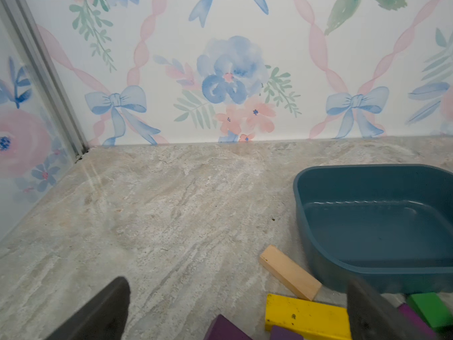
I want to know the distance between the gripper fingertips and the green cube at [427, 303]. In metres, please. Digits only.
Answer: 0.261
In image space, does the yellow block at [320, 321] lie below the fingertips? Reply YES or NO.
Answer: YES
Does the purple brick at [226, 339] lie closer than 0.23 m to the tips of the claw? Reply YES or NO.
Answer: YES
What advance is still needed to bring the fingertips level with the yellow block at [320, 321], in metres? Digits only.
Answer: 0.070
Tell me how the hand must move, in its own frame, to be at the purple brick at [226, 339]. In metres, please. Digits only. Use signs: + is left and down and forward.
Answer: (0.012, 0.157, 0.056)
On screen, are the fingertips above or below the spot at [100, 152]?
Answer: below
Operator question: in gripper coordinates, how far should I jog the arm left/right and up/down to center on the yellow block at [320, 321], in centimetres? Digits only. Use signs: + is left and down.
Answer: (-8.3, 15.5)
